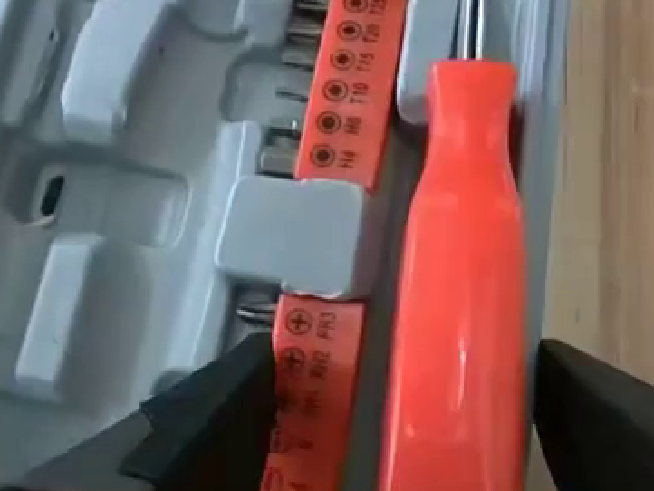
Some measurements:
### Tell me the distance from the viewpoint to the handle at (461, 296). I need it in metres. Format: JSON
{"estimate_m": 0.086}

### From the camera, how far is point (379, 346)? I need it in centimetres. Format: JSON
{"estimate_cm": 10.4}

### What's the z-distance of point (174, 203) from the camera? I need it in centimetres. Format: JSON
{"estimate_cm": 11.9}

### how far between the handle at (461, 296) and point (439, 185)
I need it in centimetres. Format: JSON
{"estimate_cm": 1.9}

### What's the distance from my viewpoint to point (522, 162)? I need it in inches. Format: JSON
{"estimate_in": 4.1}

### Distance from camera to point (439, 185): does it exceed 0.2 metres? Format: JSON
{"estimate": false}

